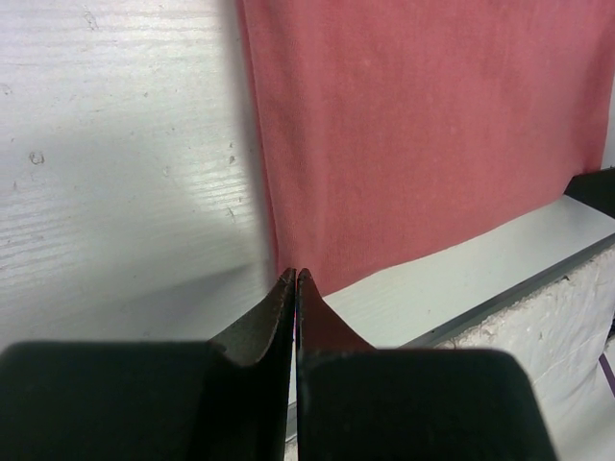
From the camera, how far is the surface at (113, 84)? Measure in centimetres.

12.4

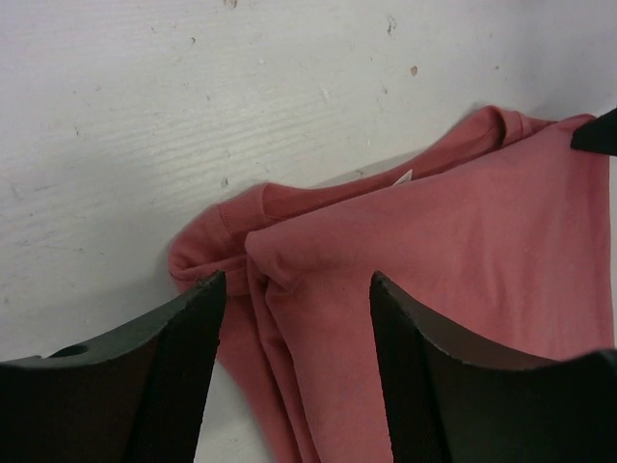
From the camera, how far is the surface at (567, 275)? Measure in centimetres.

25.1

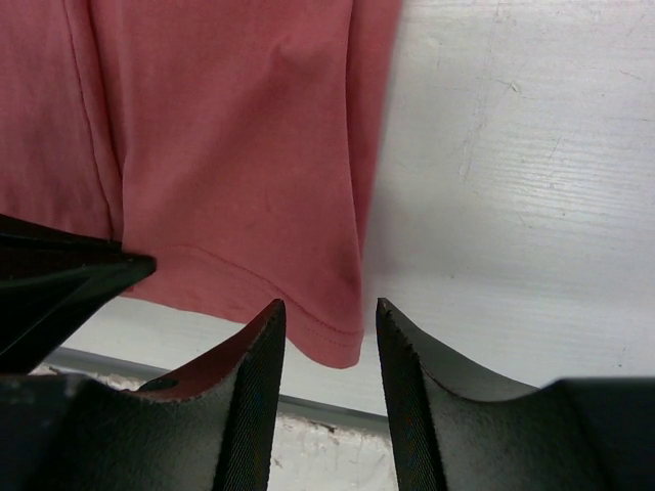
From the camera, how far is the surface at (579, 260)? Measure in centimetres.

16.7

